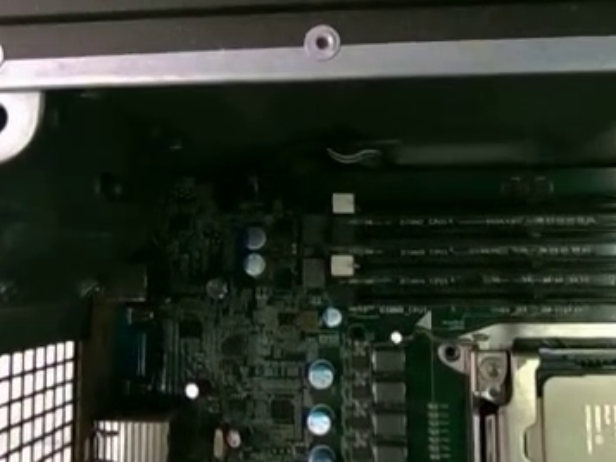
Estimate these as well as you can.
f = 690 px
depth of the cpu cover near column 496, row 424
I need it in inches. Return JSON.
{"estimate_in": 9.2}
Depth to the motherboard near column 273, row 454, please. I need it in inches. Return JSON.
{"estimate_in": 9.4}
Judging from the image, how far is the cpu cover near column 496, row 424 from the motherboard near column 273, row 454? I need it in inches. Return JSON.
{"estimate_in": 3.0}
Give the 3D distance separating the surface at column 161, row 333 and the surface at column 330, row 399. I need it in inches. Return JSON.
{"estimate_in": 2.5}
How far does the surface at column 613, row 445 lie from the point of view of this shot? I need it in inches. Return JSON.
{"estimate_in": 9.1}
